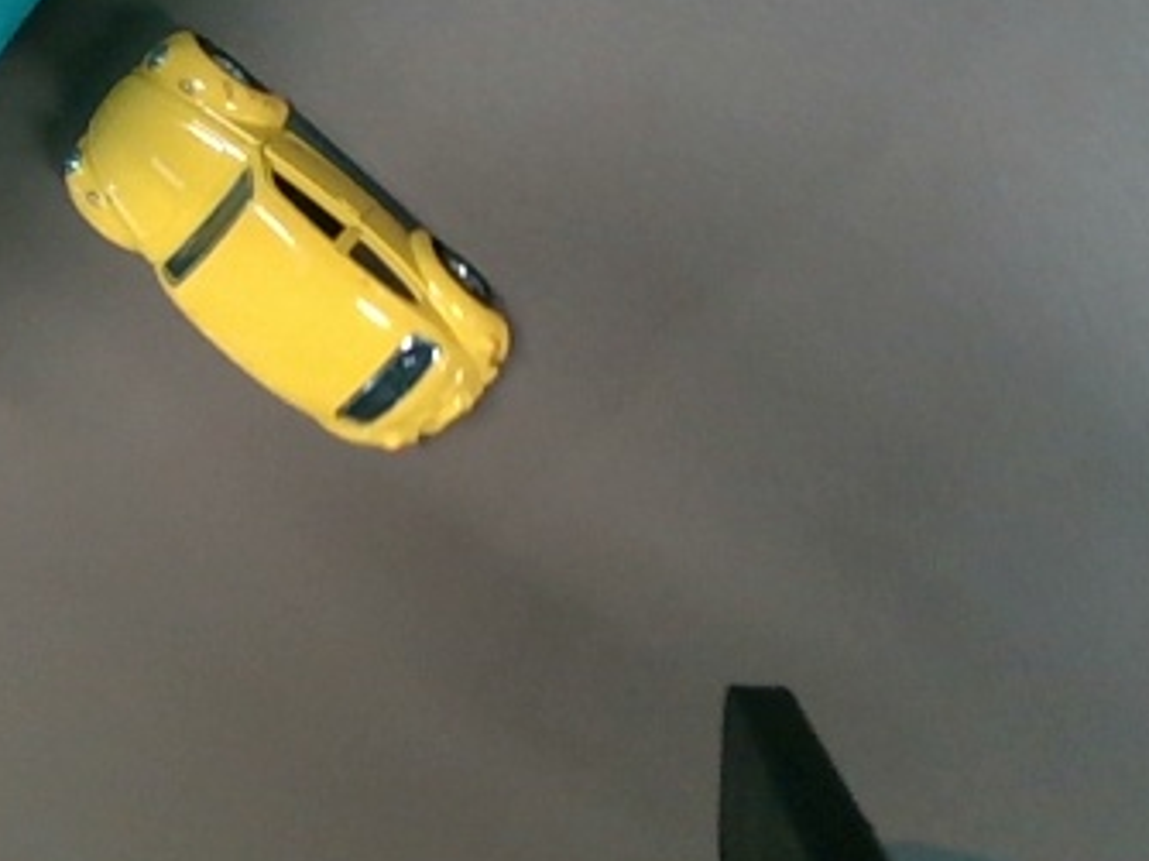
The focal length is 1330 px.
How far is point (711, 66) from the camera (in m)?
0.289
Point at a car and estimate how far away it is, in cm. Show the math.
Location: (286, 255)
Edge pixels: (107, 96), (464, 413)
Span in pixels = sqrt((464 - 107)**2 + (413 - 96)**2) = 477 px
Real span ~ 10.5 cm
Distance from the camera = focal length * real span / span in pixels = 1330 * 10.5 / 477 = 29.3 cm
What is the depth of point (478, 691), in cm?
34.0
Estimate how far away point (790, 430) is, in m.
0.310
